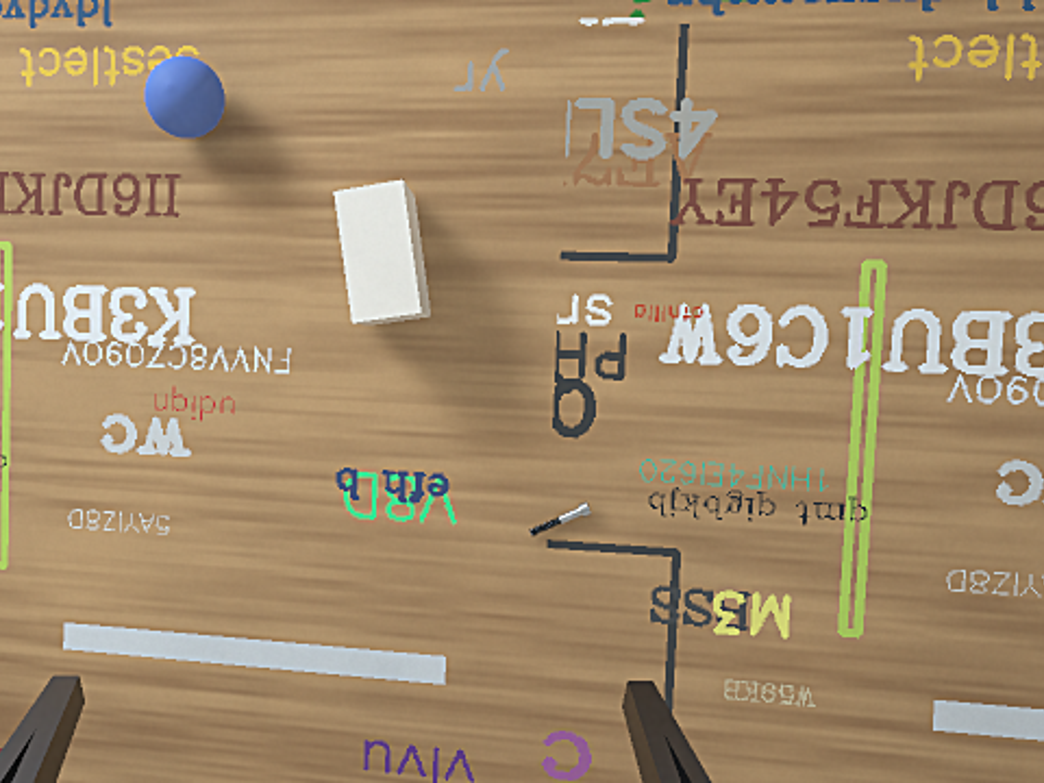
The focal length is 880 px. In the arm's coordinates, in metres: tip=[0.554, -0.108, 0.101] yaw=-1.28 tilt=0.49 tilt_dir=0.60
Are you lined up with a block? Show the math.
Block: pixel (381, 253)
Spot straight below the gripper: (459, 487)
Offset right in the image ≈ -0.023 m
Offset up in the image ≈ 0.076 m
Image right, in the arm's axes = (cos(yaw), sin(yaw)) = (cos(-1.28), sin(-1.28)) = (0.287, -0.958)
Image up, in the arm's axes = (-sin(yaw), cos(yaw)) = (0.958, 0.287)
Move = offset right × image right + offset up × image up = -0.023 × (0.287, -0.958) + 0.076 × (0.958, 0.287) = (0.066, 0.044) m
Goal = tip + move = (0.554, -0.108) + (0.066, 0.044) = (0.620, -0.064) m
Length of the move = √(0.066² + 0.044²) = 0.079 m
Lined up (within 0.02 m)? 0.079 ≥ 0.02, so no
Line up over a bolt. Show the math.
Bolt: pixel (564, 518)
Spot straight below the gripper: (459, 487)
Offset right in the image ≈ 0.035 m
Offset up in the image ≈ -0.008 m
Image right, in the arm's axes = (cos(yaw), sin(yaw)) = (cos(-1.28), sin(-1.28)) = (0.287, -0.958)
Image up, in the arm's axes = (-sin(yaw), cos(yaw)) = (0.958, 0.287)
Move = offset right × image right + offset up × image up = 0.035 × (0.287, -0.958) + (-0.008) × (0.958, 0.287) = (0.002, -0.036) m
Goal = tip + move = (0.554, -0.108) + (0.002, -0.036) = (0.556, -0.144) m
Length of the move = √(0.002² + (-0.036)²) = 0.036 m
Lined up already (within 0.02 m)? 0.036 ≥ 0.02, so no
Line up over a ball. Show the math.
Ball: pixel (183, 96)
Spot straight below the gripper: (459, 487)
Offset right in the image ≈ -0.088 m
Offset up in the image ≈ 0.127 m
Image right, in the arm's axes = (cos(yaw), sin(yaw)) = (cos(-1.28), sin(-1.28)) = (0.287, -0.958)
Image up, in the arm's axes = (-sin(yaw), cos(yaw)) = (0.958, 0.287)
Move = offset right × image right + offset up × image up = -0.088 × (0.287, -0.958) + 0.127 × (0.958, 0.287) = (0.096, 0.121) m
Goal = tip + move = (0.554, -0.108) + (0.096, 0.121) = (0.650, 0.013) m
Length of the move = √(0.096² + 0.121²) = 0.154 m
Lined up already (within 0.02 m)? 0.154 ≥ 0.02, so no
